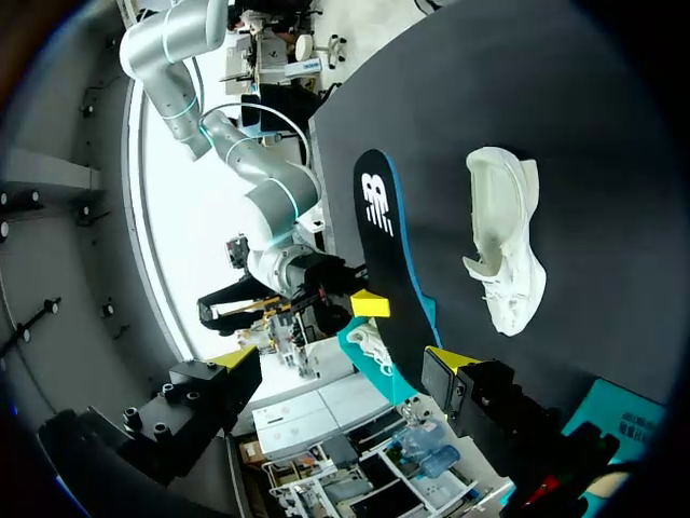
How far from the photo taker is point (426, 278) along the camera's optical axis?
52.4 centimetres

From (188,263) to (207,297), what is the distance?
3.085ft

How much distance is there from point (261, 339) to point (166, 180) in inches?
108.30

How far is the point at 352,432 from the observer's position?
2362 mm

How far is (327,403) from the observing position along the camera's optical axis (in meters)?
2.792

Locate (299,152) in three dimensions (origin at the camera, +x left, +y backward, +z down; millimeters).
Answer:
(613, -2869, -1559)

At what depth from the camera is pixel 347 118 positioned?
2.041 ft

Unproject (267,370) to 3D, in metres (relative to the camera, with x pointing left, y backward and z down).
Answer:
(1.257, -3.372, 1.772)

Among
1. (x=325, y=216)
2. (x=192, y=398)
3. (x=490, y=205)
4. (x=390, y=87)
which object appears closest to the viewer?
(x=192, y=398)

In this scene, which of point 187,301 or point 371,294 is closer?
point 371,294

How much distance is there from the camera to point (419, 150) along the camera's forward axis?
425mm

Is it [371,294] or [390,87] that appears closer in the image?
[371,294]

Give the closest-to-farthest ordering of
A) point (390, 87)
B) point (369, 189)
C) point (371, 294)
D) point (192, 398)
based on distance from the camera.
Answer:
point (192, 398)
point (369, 189)
point (371, 294)
point (390, 87)

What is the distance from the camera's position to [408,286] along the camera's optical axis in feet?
0.618

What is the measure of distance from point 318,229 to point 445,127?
224.9 cm

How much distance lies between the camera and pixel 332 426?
93.73 inches

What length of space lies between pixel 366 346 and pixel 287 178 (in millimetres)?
543

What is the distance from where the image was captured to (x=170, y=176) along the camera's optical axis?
87.72 inches

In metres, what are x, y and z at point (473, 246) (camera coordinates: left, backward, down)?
(-0.245, -0.377, -0.034)

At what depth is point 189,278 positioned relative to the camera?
2638 mm

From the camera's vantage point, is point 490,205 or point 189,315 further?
point 189,315

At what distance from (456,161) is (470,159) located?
15.2 centimetres

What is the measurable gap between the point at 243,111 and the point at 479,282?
2072 millimetres
